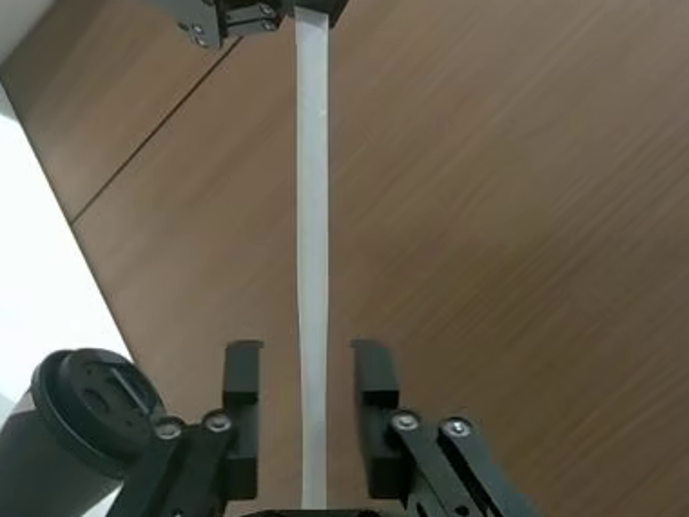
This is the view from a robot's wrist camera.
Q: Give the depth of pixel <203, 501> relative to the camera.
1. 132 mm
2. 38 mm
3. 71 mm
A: 1
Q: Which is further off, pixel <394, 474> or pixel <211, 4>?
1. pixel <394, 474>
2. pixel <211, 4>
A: 2
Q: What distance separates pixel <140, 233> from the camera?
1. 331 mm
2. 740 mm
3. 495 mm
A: 2
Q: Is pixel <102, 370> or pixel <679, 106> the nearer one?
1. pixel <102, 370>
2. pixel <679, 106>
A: 1
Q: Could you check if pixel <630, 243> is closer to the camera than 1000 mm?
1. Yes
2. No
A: 1
